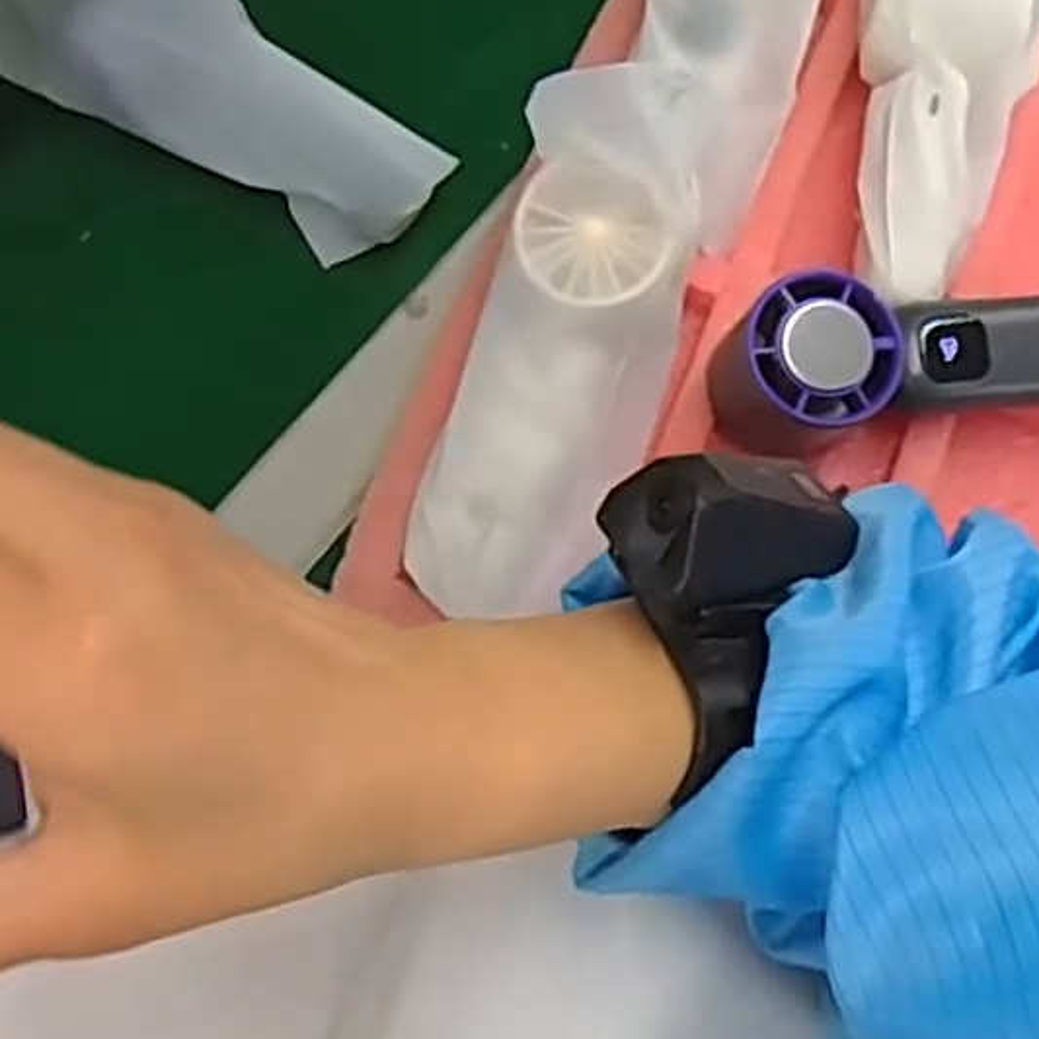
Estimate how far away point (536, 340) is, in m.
0.396
